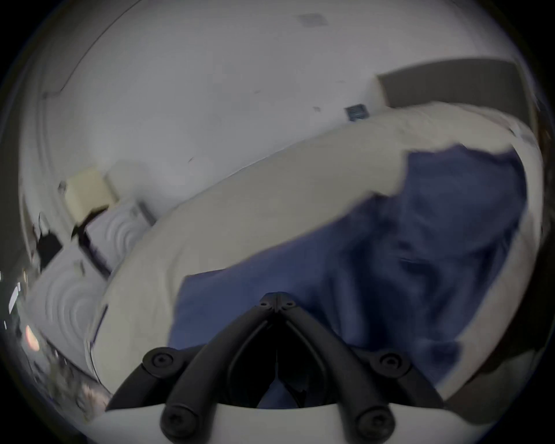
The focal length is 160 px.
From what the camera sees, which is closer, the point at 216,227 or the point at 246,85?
the point at 216,227

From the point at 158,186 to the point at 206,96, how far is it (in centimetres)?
72.5

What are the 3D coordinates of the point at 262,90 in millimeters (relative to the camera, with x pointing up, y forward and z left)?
(814, 790, 95)

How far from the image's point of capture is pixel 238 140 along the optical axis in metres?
0.938

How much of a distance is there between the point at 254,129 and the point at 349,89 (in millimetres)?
727

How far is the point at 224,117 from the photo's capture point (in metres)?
0.851

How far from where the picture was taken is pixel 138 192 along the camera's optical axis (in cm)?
99.1

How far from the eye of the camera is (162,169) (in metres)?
0.946

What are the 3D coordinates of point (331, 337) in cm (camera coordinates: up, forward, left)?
(-5.3, 6.0, -2.5)

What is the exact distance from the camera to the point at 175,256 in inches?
15.29

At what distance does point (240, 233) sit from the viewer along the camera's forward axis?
0.305 metres

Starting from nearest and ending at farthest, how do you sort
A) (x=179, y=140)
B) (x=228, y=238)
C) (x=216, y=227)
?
(x=228, y=238), (x=216, y=227), (x=179, y=140)

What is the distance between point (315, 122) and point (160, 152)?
108.0 cm

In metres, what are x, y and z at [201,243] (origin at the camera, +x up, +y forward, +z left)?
(-0.050, 0.355, 0.179)

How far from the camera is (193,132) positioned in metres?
0.868

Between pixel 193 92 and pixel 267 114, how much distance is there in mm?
516

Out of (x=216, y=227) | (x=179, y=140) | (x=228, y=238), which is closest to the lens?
(x=228, y=238)

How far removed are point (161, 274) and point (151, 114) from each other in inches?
44.29

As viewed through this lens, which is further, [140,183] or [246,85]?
[140,183]

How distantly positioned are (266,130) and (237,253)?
918 millimetres

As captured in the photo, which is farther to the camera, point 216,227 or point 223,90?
point 223,90

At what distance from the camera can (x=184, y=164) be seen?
961 millimetres

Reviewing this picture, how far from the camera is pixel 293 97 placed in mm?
830
